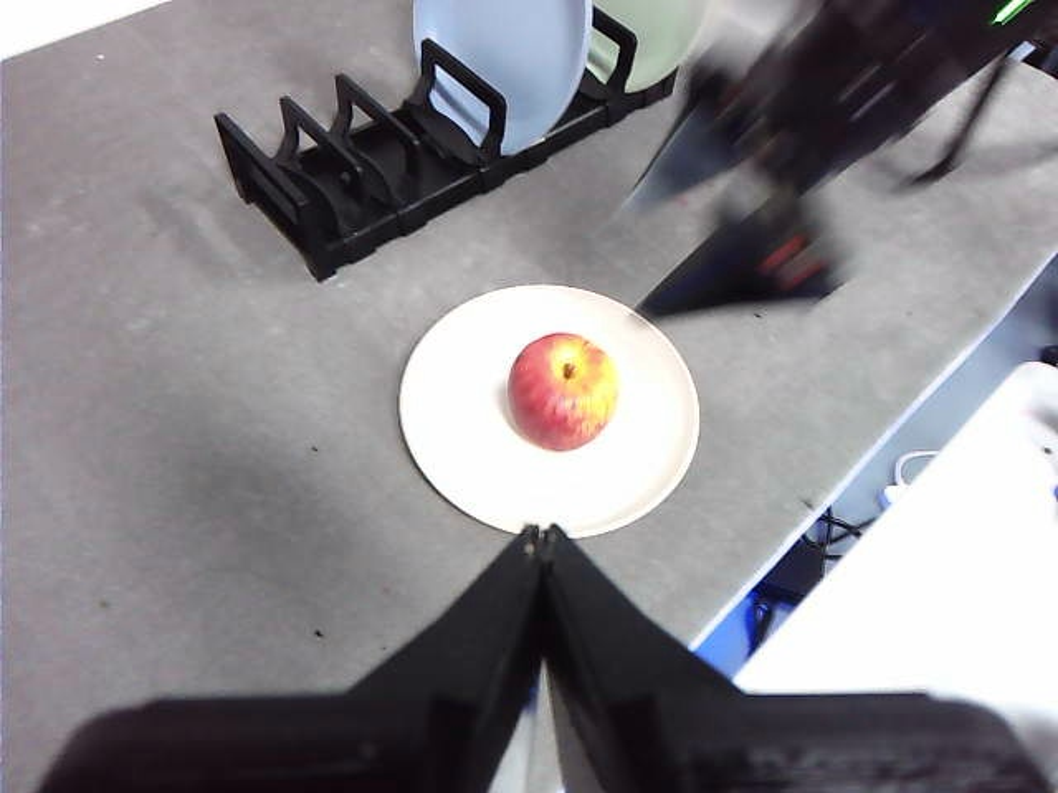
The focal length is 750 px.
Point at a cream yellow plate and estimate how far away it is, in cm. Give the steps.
Position in the image: (465, 448)
Edges: (398, 398), (698, 422)
Apparent size = √((698 - 398)² + (422 - 398)²) = 301 px
Physical size ≈ 20.6 cm
Distance from the camera = focal length × physical size / apparent size = 750 × 20.6 / 301 = 51.3 cm
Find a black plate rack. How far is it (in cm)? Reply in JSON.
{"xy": [333, 184], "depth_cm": 60.4}
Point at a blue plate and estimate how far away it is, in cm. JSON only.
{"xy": [498, 56], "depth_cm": 62.7}
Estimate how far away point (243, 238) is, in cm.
59.0
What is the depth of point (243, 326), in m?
0.546
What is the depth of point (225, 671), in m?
0.419
